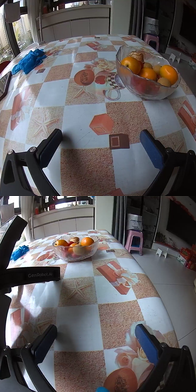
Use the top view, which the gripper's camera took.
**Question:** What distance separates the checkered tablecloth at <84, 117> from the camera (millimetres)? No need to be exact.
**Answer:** about 127mm

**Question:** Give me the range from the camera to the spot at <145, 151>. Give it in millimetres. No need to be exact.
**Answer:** about 92mm

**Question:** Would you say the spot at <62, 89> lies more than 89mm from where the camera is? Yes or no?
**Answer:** yes

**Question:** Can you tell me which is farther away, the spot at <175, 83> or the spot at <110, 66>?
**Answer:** the spot at <110, 66>

